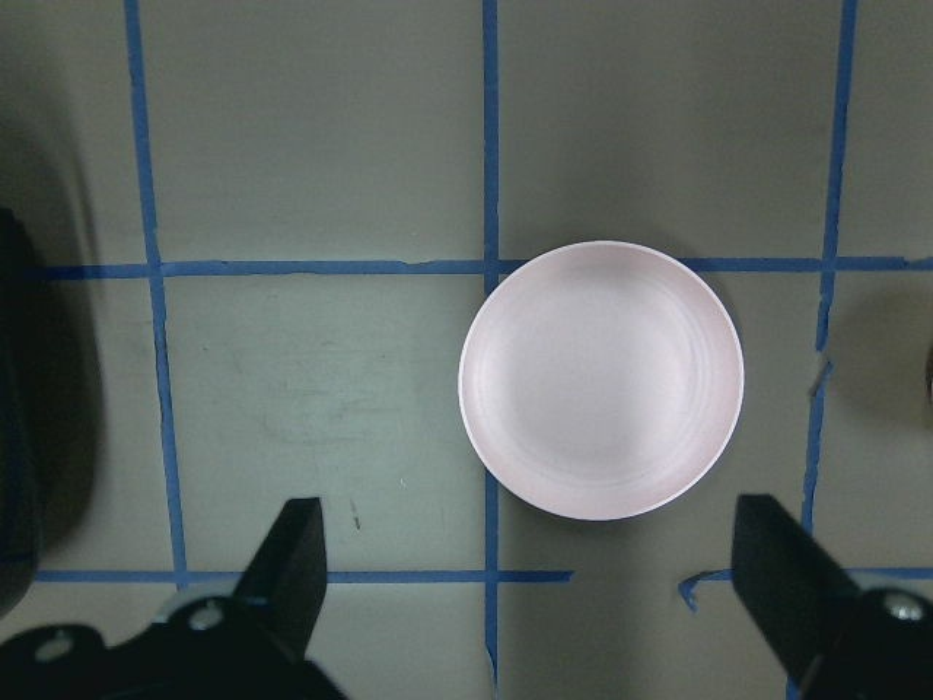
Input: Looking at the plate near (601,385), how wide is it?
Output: 19.6 centimetres
